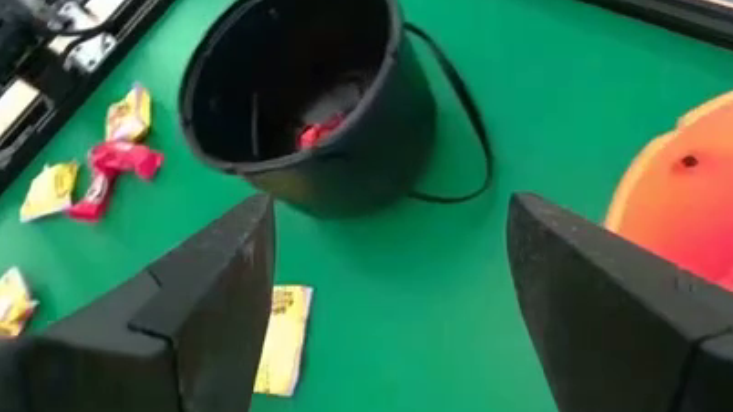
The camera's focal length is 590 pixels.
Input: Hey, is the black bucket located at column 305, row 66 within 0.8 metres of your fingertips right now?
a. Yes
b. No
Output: a
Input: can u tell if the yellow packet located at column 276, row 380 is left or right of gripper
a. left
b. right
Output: a
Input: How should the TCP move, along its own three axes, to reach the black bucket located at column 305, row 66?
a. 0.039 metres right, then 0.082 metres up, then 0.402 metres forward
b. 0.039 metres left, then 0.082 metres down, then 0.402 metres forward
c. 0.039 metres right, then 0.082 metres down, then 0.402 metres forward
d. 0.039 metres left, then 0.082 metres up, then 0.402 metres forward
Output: b
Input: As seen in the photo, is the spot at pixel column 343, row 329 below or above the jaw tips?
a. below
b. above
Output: a
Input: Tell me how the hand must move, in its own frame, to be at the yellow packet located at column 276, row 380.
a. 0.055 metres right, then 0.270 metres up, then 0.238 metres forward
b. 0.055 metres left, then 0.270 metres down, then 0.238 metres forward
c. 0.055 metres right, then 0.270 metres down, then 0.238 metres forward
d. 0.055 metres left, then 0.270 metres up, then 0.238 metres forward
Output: b
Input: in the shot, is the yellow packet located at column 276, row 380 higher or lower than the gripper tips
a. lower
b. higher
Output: a
